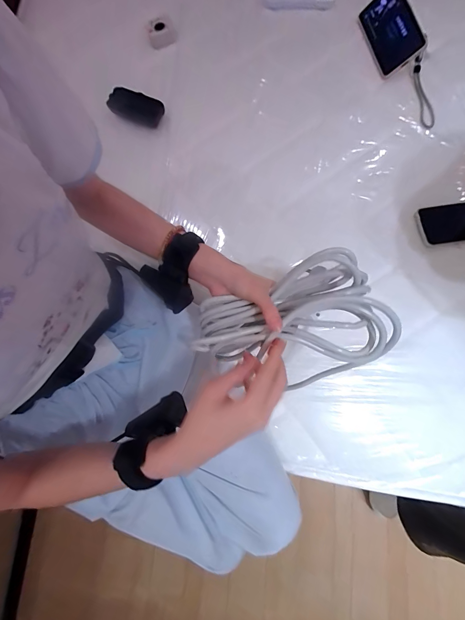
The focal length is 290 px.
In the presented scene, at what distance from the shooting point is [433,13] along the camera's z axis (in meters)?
0.689

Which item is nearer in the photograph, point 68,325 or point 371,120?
point 68,325

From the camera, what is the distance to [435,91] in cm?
60.2

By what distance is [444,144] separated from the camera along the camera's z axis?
56.1 cm

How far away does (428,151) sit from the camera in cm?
55.7

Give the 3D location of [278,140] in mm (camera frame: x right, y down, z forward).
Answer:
(91, -340, 586)

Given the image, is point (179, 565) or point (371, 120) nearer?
point (371, 120)

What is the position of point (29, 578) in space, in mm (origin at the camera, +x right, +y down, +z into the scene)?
(-631, 835, 911)

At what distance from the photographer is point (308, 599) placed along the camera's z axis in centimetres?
88.9

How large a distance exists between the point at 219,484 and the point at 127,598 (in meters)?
0.786

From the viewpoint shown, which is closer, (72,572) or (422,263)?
(422,263)

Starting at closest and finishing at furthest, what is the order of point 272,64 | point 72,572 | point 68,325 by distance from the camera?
point 68,325 → point 272,64 → point 72,572

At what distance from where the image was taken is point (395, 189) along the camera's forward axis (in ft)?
1.773

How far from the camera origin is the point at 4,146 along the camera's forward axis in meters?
0.196

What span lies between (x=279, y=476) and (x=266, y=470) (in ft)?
0.072

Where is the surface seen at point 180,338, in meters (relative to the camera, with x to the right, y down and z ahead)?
(-0.080, 0.044, 0.453)

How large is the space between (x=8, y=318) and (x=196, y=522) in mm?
449

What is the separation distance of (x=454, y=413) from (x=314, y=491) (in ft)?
2.534

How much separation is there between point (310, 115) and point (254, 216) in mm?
229

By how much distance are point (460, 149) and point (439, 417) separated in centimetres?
49.4

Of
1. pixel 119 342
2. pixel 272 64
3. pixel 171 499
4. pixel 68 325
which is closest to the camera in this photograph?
pixel 68 325

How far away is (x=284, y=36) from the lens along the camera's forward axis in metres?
0.631

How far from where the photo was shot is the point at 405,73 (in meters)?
0.597
